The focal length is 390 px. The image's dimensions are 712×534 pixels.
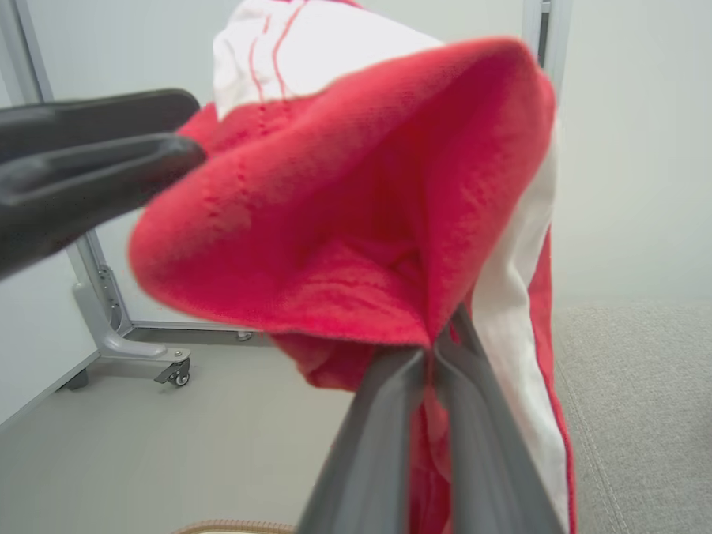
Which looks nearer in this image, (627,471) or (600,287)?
(627,471)

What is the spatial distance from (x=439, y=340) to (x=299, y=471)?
722 millimetres

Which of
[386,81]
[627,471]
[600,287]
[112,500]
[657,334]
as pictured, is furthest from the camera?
[600,287]

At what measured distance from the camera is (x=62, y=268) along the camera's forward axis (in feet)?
2.862

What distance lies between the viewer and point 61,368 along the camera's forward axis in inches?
34.62

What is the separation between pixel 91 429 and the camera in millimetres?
862

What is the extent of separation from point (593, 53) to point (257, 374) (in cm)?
97.2

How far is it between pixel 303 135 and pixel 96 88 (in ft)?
3.221

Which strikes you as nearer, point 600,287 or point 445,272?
point 445,272

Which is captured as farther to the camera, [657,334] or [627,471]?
[657,334]

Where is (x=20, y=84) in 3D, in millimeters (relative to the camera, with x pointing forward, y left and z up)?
(810, 644, 353)

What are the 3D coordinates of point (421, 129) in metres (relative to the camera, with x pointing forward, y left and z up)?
(0.073, -0.013, 0.026)

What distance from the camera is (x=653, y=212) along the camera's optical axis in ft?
2.297

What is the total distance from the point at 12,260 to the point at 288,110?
0.187ft

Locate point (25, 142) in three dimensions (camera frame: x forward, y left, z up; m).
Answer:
(0.113, 0.088, 0.033)

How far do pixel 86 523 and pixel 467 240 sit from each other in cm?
85.7

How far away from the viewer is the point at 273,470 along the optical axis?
71.3cm

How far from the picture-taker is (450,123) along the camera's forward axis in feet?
0.238

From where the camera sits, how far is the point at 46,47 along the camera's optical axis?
32.66 inches

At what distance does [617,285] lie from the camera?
77.6 cm

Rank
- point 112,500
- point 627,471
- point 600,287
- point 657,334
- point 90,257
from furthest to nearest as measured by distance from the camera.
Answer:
point 90,257
point 600,287
point 112,500
point 657,334
point 627,471

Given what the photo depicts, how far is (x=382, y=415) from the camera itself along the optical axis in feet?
0.217

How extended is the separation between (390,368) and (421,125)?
0.155 ft
